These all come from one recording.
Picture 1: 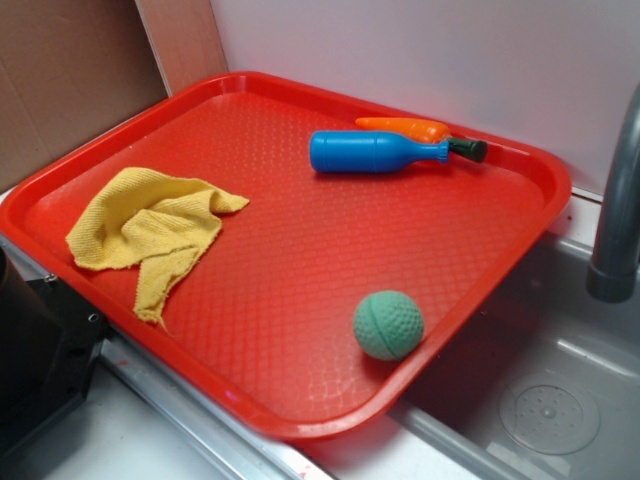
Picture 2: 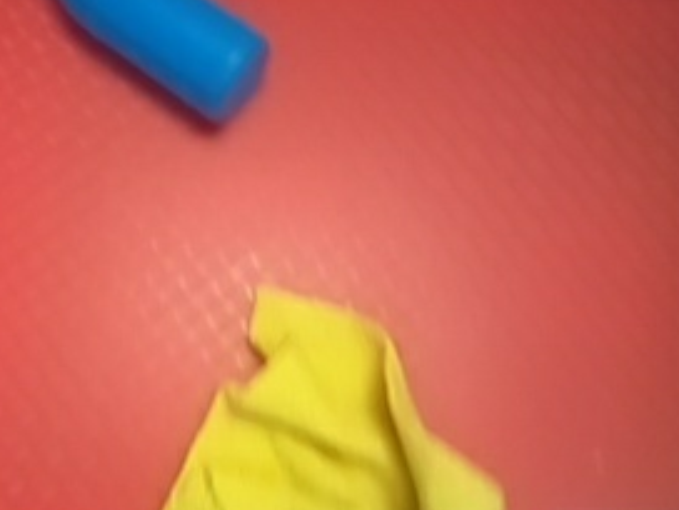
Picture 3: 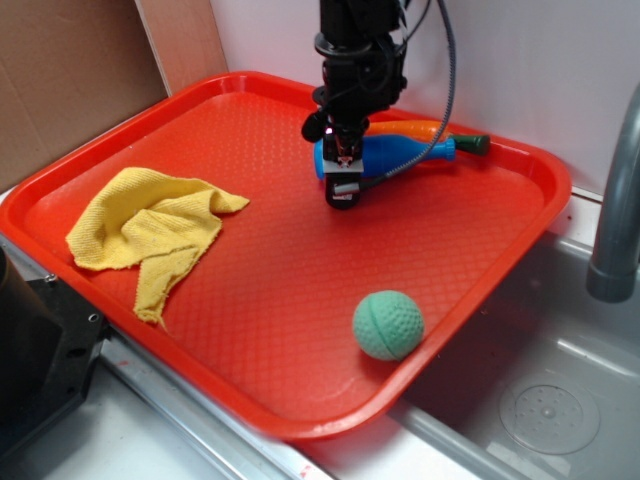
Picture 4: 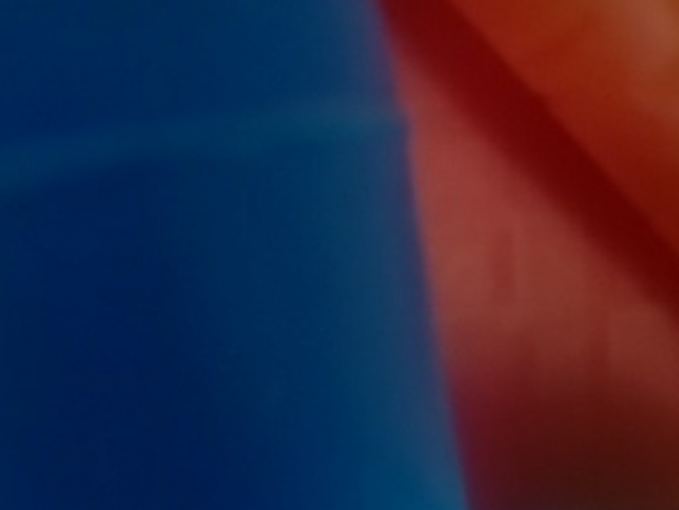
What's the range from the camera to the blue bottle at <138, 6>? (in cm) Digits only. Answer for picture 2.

27.4

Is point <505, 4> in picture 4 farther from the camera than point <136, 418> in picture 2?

no

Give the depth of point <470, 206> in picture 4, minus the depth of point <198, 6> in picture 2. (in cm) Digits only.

-20.3

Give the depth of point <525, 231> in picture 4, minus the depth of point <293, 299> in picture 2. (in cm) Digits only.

-20.3

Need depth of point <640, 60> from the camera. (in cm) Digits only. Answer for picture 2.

32.1

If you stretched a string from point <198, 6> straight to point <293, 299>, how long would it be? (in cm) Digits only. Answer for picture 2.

10.1

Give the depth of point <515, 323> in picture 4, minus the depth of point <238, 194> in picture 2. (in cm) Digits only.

-21.5

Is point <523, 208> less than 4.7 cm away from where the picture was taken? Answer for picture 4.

no

